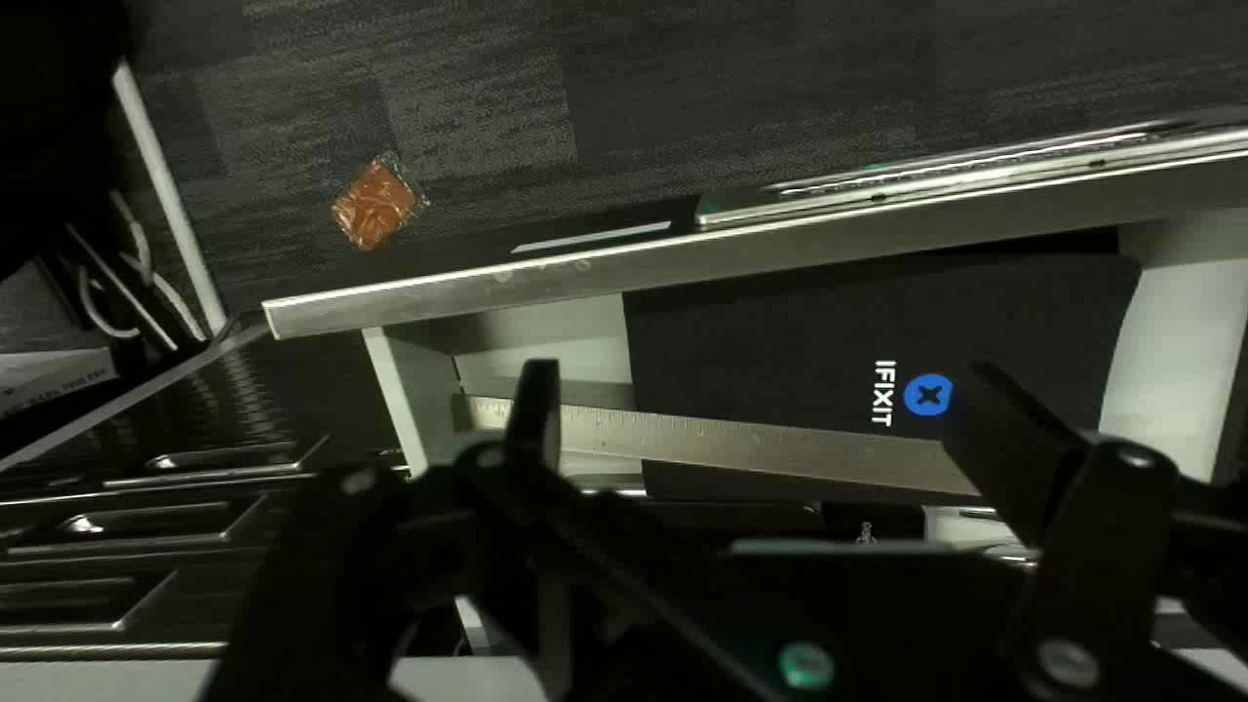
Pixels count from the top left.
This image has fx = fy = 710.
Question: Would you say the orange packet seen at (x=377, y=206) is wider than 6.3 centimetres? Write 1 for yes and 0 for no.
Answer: 1

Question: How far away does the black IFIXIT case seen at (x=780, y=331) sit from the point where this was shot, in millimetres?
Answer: Approx. 316 millimetres

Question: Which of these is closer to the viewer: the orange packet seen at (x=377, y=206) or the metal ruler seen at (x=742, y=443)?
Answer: The metal ruler

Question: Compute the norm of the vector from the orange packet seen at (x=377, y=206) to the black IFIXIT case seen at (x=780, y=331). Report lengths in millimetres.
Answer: Approx. 974 millimetres

